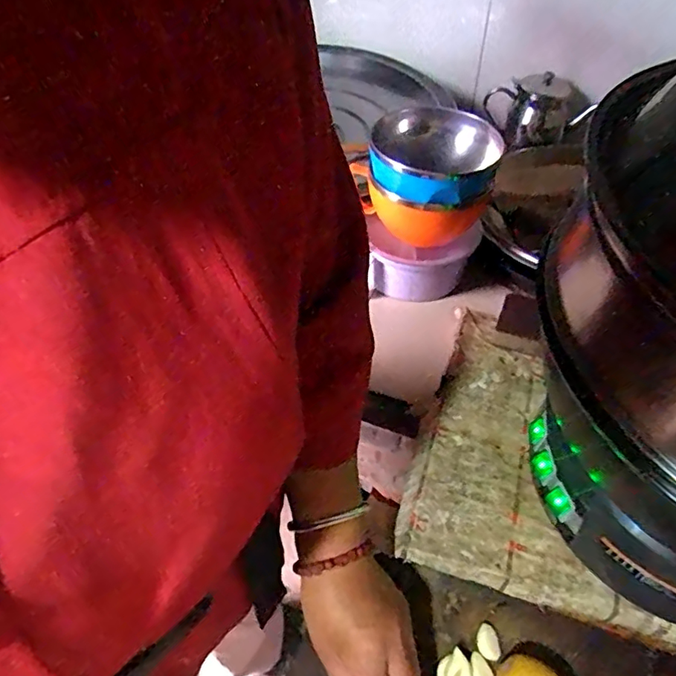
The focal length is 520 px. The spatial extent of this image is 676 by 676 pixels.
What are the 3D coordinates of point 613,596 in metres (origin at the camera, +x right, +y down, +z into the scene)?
(0.221, 0.207, 0.404)

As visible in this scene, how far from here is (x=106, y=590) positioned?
0.170 meters

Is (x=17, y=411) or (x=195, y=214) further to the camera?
(x=195, y=214)

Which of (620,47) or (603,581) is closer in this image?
(603,581)

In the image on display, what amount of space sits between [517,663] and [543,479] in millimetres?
143

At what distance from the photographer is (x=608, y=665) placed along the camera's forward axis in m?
0.408

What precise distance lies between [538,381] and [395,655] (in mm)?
309

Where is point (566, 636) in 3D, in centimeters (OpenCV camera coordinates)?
(19.2, 25.2, 42.5)

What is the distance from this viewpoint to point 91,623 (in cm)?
17.0

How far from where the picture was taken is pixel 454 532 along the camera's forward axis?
1.477 ft

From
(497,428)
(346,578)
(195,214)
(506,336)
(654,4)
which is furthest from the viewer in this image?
(654,4)

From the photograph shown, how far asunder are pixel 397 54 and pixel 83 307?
3.132ft

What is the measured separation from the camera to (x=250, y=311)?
186mm

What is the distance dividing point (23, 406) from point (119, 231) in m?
0.053

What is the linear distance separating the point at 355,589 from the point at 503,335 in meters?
0.322

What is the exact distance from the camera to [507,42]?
849 millimetres

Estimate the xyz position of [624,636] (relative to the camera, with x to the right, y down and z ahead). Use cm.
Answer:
(24.1, 25.1, 42.2)

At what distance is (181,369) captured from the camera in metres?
0.170

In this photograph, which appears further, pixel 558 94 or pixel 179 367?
pixel 558 94

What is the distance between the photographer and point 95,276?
0.146 m

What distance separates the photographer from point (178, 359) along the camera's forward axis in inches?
6.64

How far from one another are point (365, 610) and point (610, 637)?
218 millimetres

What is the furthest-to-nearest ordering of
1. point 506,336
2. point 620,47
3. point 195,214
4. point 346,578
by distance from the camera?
point 620,47 → point 506,336 → point 346,578 → point 195,214
